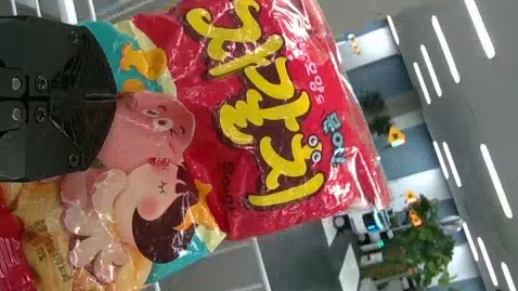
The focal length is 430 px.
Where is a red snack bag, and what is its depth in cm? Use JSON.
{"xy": [282, 145], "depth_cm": 22.2}
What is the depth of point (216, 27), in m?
0.225
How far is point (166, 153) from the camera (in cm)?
21.2
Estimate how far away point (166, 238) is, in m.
0.206
